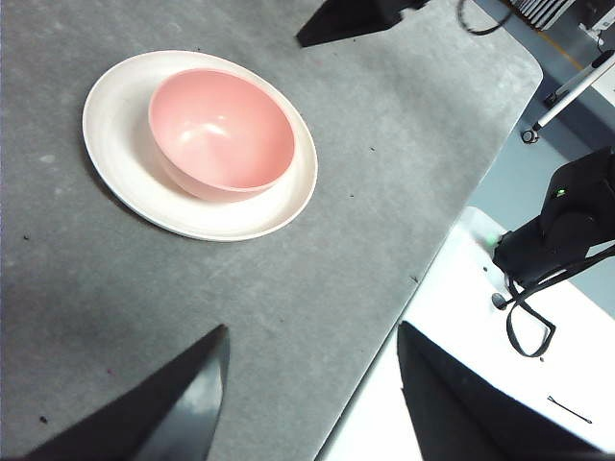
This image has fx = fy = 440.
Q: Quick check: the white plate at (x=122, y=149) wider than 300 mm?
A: No.
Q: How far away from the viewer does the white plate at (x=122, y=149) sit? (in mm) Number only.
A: 361
